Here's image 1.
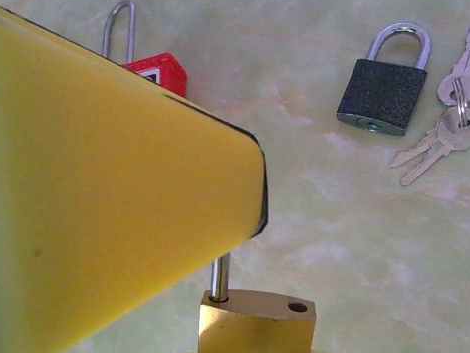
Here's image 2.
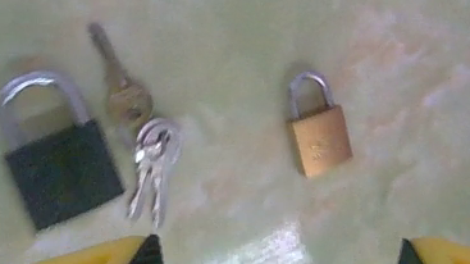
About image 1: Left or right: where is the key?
right
